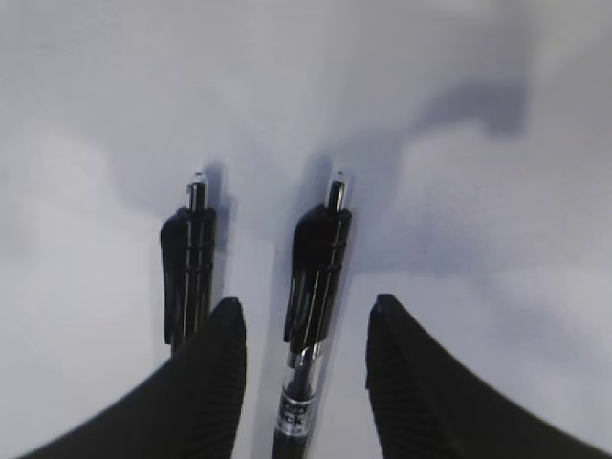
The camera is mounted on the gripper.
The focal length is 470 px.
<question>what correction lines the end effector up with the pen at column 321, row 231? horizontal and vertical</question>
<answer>6 millimeters to the right / 12 millimeters up</answer>
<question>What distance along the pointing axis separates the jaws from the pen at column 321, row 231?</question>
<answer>20 millimeters</answer>
